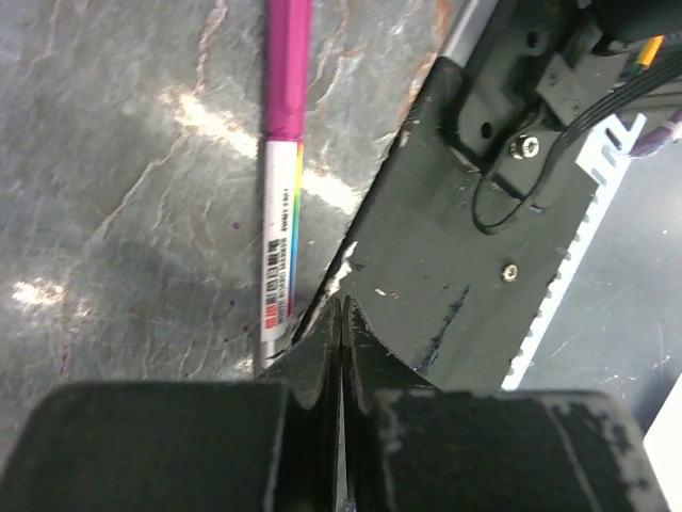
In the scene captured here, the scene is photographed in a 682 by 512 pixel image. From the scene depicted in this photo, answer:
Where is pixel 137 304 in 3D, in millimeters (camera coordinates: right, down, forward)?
(-64, 14, 126)

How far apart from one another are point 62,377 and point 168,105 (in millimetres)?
85

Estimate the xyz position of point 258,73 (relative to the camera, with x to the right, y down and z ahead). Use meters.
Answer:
(-0.027, -0.057, 0.128)

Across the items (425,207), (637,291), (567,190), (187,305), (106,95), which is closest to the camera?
(106,95)

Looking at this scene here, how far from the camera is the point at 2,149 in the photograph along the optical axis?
0.104 meters

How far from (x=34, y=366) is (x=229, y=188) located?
7.5 cm

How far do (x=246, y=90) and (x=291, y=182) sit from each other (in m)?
0.031

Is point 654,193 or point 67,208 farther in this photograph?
point 654,193

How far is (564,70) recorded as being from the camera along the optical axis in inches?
6.31

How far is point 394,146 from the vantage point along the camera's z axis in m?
0.156

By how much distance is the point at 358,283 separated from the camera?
0.160 metres

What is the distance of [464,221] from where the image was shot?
17.5 cm

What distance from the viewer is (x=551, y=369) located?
0.743 ft

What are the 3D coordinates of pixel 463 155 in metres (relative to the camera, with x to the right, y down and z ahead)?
(0.047, -0.041, 0.168)

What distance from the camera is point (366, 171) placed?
0.499 ft

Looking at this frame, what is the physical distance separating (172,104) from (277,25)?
0.038m

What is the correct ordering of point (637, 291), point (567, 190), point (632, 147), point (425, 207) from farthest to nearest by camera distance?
point (637, 291), point (632, 147), point (567, 190), point (425, 207)

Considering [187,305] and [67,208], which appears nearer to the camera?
[67,208]

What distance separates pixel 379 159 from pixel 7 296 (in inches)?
4.75

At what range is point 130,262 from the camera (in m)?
0.123

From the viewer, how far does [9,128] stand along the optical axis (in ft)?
0.340

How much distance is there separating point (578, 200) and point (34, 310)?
22.4cm

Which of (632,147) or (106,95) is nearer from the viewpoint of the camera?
(106,95)
